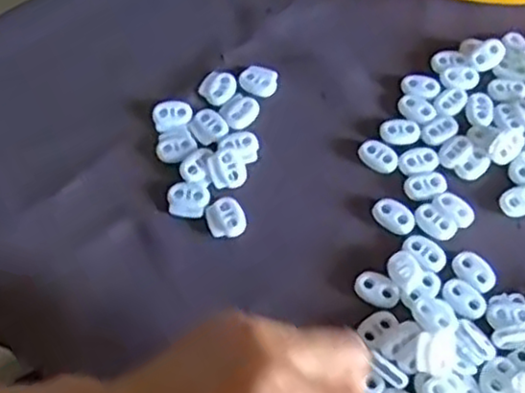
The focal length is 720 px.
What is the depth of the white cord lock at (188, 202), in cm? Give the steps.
Edge pixels: (166, 198), (210, 198)
Real size ≈ 2.3 cm
Apparent size = 210 − 166 = 44 px
Depth = focal length × real size ÷ apparent size = 720 × 2.3 ÷ 44 = 37.6 cm
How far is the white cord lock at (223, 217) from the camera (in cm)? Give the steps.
Edge pixels: (205, 217), (245, 217)
Real size ≈ 2.2 cm
Apparent size = 245 − 205 = 40 px
Depth = focal length × real size ÷ apparent size = 720 × 2.2 ÷ 40 = 39.6 cm
